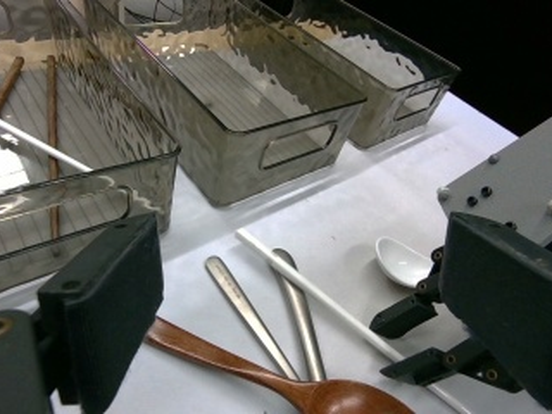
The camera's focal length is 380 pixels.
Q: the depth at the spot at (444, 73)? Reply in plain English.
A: The spot at (444, 73) sits about 464mm away.
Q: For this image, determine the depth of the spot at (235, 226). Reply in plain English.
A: 296mm or so.
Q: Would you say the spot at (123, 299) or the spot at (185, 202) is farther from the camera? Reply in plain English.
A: Probably the spot at (185, 202).
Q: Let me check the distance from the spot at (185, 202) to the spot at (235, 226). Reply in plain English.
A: It's about 45mm.
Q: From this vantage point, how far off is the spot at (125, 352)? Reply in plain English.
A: It's roughly 76mm from the lens.
